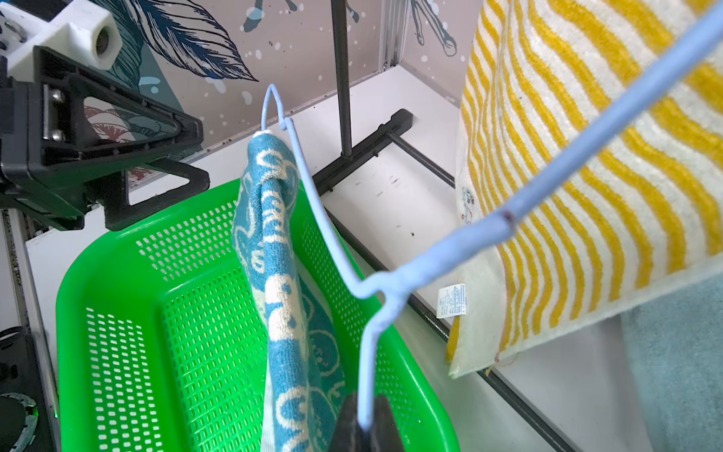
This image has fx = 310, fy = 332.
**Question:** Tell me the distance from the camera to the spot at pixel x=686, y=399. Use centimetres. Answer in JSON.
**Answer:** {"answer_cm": 25.0}

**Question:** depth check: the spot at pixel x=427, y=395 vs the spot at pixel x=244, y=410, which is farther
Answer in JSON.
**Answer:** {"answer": "spot at pixel x=244, y=410"}

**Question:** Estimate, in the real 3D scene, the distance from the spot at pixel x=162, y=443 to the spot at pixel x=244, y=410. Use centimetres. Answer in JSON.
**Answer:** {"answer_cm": 7.6}

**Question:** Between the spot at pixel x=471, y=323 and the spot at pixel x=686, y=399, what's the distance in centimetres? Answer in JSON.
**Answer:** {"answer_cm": 17.3}

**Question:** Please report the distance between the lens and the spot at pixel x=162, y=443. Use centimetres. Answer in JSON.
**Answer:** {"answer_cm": 30.2}

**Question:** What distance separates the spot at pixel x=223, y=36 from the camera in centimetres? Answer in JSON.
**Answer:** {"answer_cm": 51.3}

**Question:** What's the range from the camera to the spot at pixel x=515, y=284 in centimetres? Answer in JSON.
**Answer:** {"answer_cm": 26.1}

